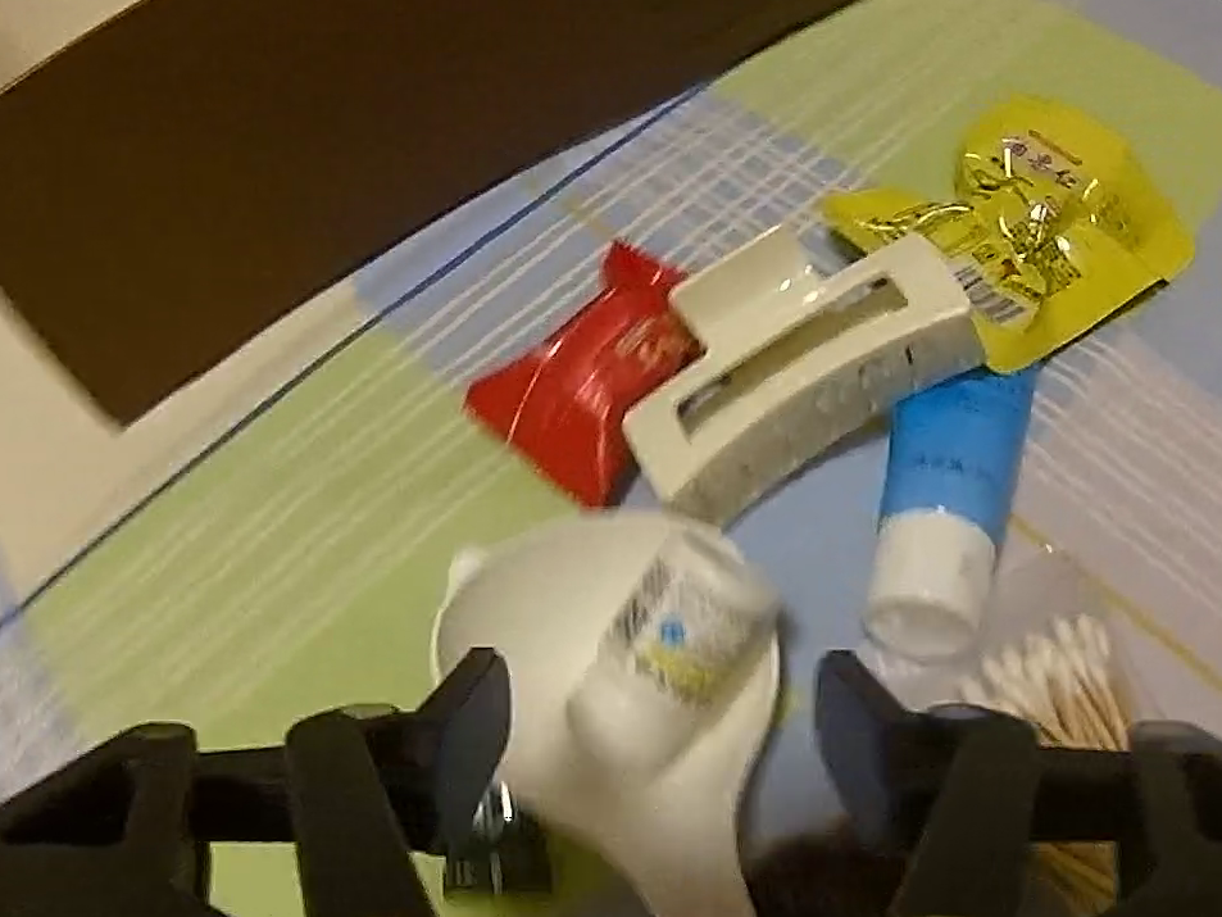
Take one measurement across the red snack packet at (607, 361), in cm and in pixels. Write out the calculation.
Actual size ≈ 6.7 cm
Edge pixels: (527, 458), (682, 272)
Apparent size = sqrt((682 - 527)^2 + (458 - 272)^2) = 242 px
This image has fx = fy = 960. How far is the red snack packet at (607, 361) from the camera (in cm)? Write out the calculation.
Depth = focal length * actual size / apparent size = 960 * 6.7 / 242 = 26.6 cm
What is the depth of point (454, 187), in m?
0.30
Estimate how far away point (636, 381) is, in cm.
24.0
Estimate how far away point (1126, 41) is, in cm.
33.9
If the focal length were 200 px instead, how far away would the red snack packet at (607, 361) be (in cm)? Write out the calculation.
Depth = focal length * actual size / apparent size = 200 * 6.7 / 242 = 5.5 cm
